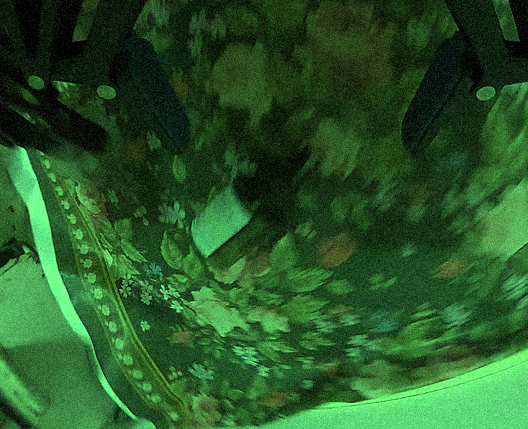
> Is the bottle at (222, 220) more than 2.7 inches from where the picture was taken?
yes
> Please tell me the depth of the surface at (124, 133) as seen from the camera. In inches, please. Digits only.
7.6
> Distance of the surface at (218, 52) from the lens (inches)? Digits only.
5.9
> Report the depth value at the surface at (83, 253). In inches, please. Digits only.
9.9
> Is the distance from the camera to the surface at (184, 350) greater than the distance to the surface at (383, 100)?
yes
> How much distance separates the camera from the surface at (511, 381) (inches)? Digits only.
4.4
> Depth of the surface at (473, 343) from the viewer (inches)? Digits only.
6.0
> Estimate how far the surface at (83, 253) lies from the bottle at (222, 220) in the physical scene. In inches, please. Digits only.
7.8
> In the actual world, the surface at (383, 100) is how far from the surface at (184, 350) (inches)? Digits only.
10.6
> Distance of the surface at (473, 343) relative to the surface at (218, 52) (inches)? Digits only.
10.5
